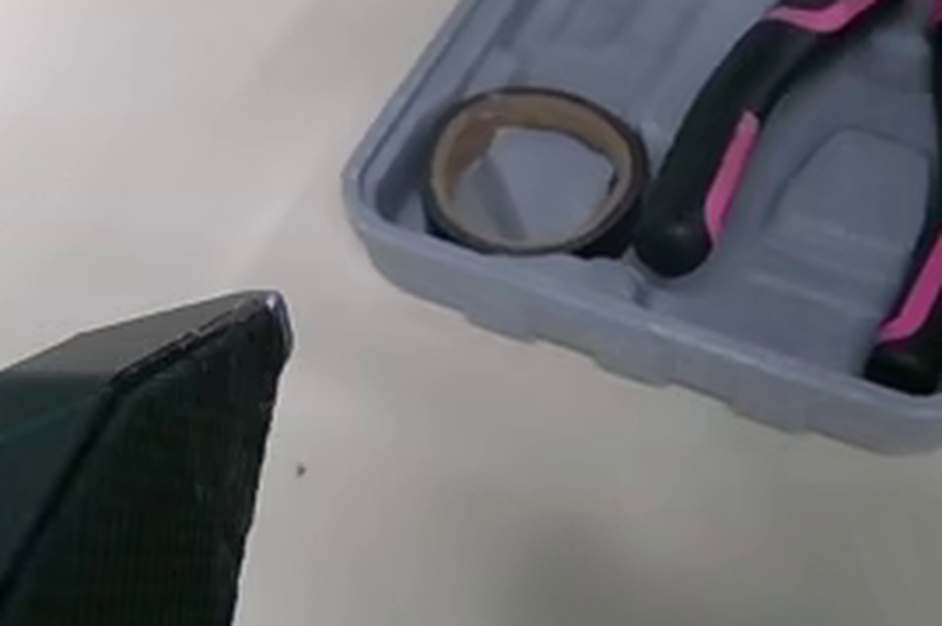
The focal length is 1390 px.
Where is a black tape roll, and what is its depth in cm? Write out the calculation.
Position in the image: (474, 120)
Endpoints: (429, 168), (646, 175)
Span in pixels = sqrt((646 - 429)^2 + (175 - 168)^2) = 217 px
True span: about 4.0 cm
Depth = focal length * true span / span in pixels = 1390 * 4.0 / 217 = 25.6 cm
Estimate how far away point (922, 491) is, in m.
0.23
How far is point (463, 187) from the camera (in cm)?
25.9
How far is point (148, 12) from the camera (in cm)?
30.0
